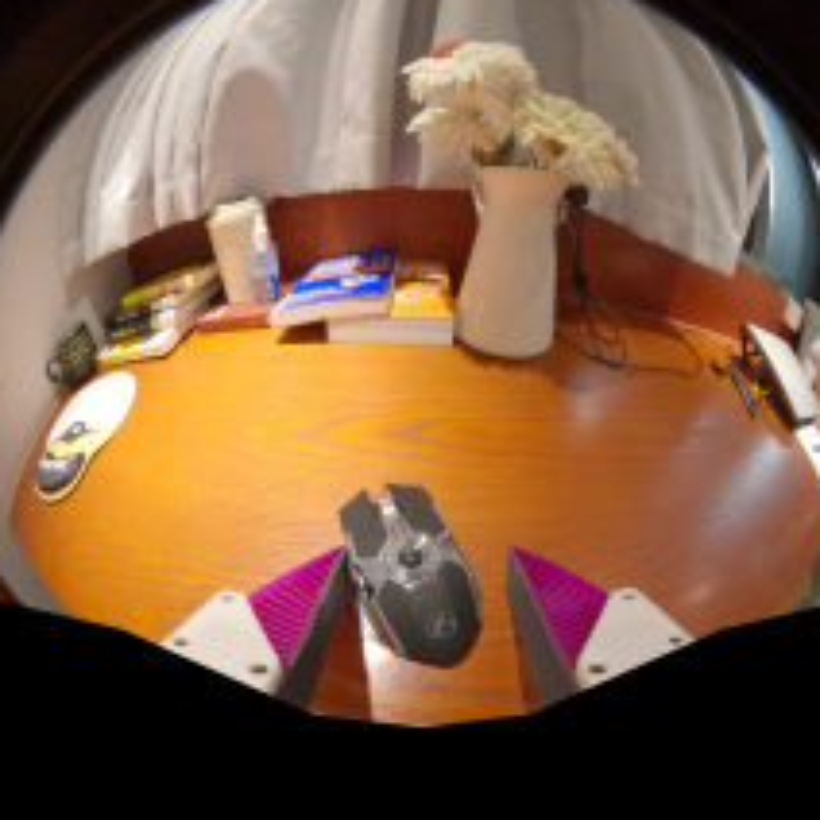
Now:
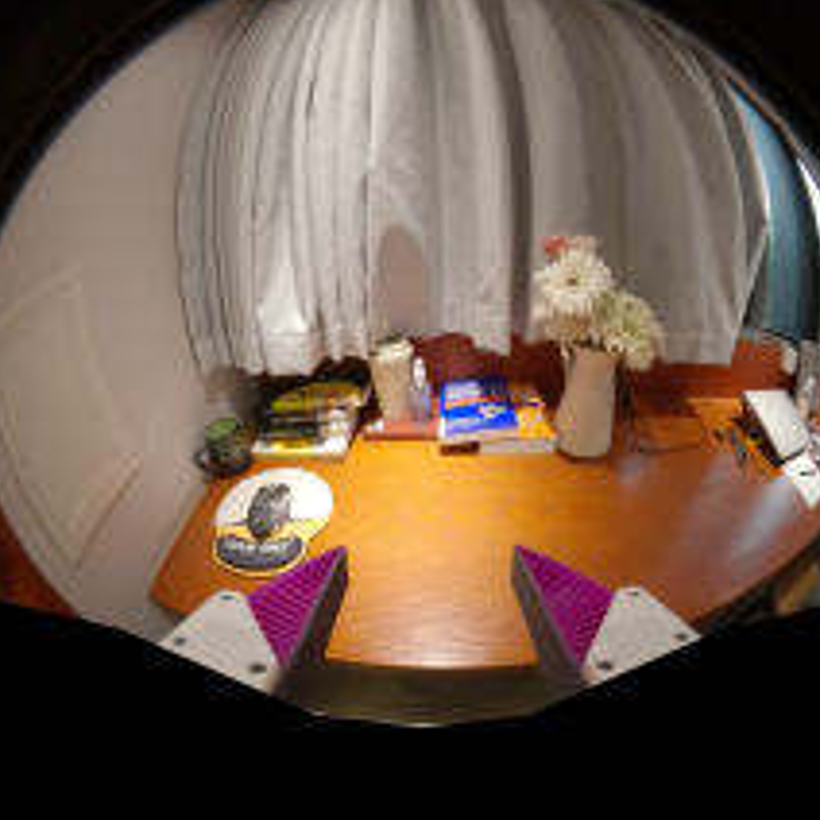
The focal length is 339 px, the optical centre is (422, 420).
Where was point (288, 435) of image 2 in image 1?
[127, 333]
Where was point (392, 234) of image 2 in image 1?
[241, 77]
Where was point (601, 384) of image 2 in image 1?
[530, 232]
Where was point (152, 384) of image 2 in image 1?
[17, 294]
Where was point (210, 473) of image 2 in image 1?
[63, 387]
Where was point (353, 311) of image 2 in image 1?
[181, 164]
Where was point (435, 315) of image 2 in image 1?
[298, 168]
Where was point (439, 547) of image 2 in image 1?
[206, 478]
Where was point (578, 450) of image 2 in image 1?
[493, 344]
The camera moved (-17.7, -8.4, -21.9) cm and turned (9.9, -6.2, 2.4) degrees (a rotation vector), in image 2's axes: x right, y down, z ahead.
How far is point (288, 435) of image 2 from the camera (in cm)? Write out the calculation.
Match in image 1: (127, 333)
Lens distortion: too large to triangulate
Depth ≈ 67.0 cm
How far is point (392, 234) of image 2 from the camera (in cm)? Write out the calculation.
Match in image 1: (241, 77)
Lens distortion: too large to triangulate
Depth ≈ 49.4 cm
